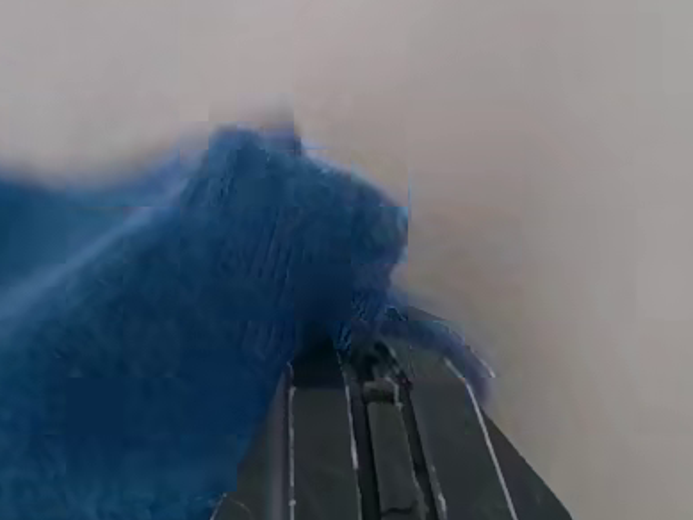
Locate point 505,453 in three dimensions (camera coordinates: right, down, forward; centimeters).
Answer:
(1.5, 1.8, 6.7)

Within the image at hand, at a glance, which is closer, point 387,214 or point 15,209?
point 387,214

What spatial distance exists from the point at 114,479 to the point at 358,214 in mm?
49

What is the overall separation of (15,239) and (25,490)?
0.165 ft

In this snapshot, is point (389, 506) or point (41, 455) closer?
point (389, 506)

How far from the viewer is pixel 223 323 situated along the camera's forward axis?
0.090m

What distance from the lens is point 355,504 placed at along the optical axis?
61 millimetres

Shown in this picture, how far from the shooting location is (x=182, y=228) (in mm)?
90

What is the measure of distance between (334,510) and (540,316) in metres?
0.069

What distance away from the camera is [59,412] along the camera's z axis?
93mm

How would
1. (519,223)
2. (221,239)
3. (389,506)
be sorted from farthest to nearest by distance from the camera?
(519,223) → (221,239) → (389,506)

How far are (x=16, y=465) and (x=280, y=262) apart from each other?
4.8cm

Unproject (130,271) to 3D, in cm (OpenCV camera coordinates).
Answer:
(-2.8, 0.2, 9.0)

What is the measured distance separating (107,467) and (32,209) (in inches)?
2.33

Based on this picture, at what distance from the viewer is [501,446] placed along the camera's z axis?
0.223ft

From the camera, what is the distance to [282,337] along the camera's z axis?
0.294 feet

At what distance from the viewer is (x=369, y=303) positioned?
9.1 centimetres

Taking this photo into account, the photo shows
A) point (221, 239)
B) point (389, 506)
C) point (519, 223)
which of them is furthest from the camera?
point (519, 223)

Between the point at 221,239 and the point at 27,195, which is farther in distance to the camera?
the point at 27,195

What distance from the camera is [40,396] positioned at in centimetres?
9.3

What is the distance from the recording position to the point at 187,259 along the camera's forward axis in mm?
90

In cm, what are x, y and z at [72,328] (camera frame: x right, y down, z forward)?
(-3.7, 0.9, 9.1)
